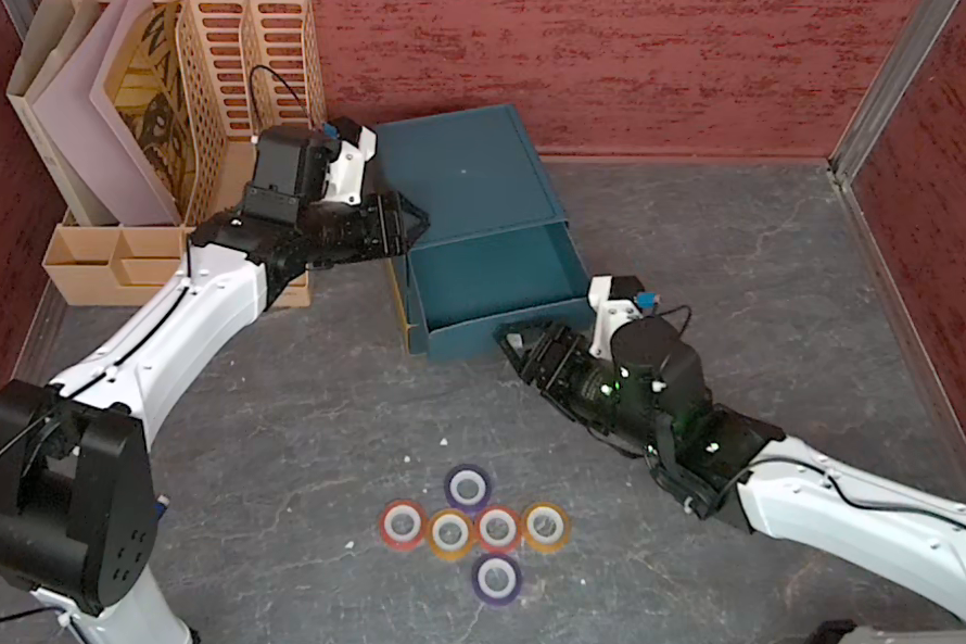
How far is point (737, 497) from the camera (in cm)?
59.5
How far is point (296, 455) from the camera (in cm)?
92.7
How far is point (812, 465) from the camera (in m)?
0.572
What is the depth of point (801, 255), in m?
1.126
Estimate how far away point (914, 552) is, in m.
0.489
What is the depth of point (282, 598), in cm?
82.7
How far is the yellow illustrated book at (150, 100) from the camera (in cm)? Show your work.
Actual span: about 22.5 cm
Endpoints: (141, 12), (159, 187)
Span in the image = sqrt((159 - 141)^2 + (187 - 12)^2) = 176 px
Focal length: about 790 px
Depth = focal length * actual span / span in the image = 790 * 22.5 / 176 = 101.0 cm
